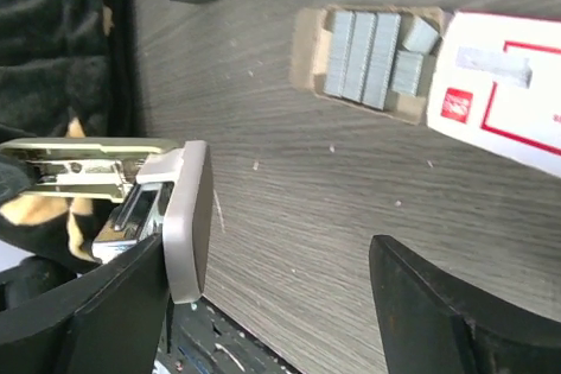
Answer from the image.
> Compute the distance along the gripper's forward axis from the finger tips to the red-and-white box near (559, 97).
0.6 in.
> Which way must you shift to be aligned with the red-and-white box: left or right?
Right.
